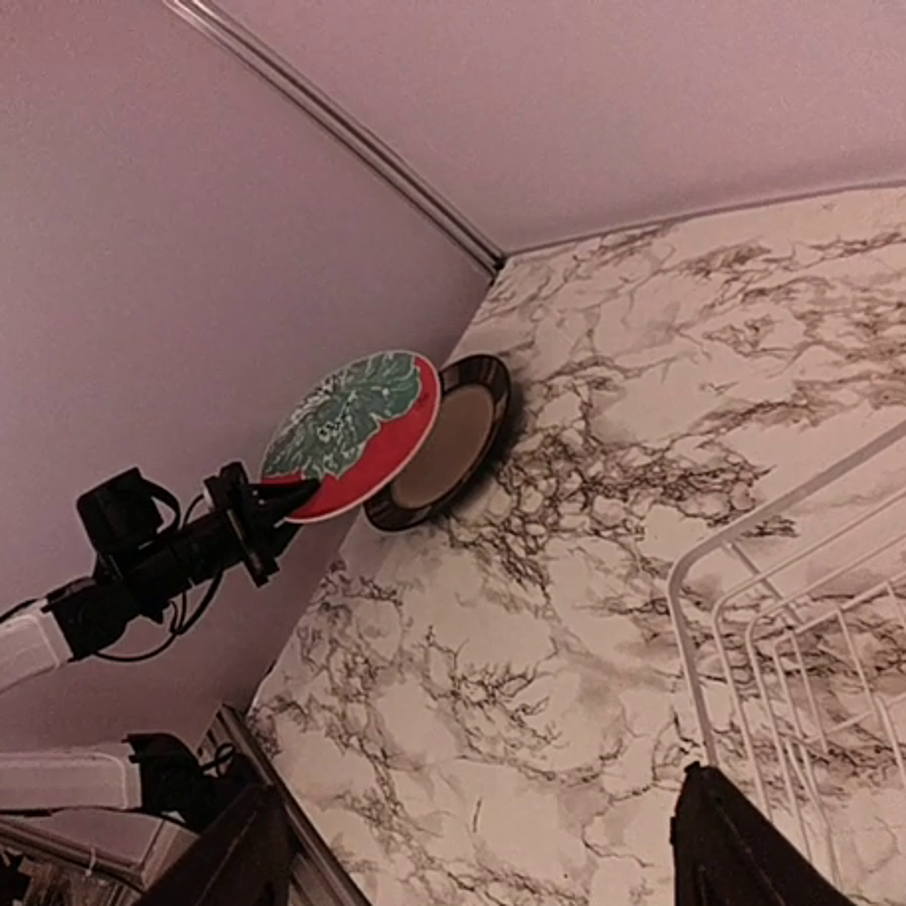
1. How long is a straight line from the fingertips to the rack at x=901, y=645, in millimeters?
313 mm.
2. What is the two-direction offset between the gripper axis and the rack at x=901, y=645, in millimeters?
230 mm right, then 129 mm down.
